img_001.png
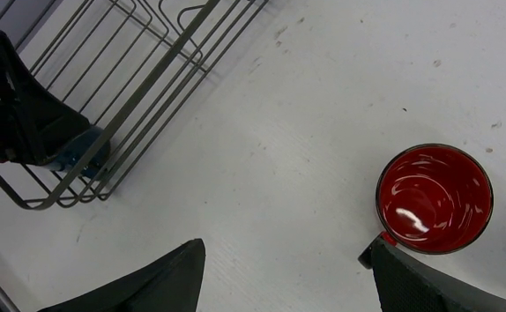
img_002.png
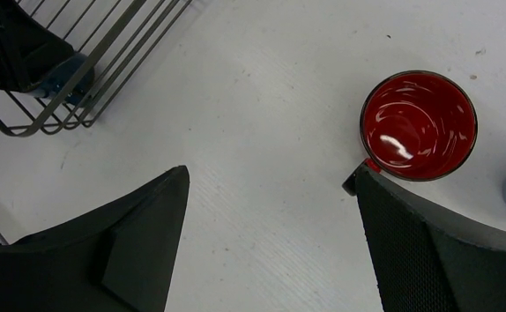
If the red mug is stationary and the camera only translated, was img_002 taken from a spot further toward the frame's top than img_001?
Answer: No
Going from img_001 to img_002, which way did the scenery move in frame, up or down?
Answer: Up
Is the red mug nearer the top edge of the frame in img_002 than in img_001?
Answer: Yes
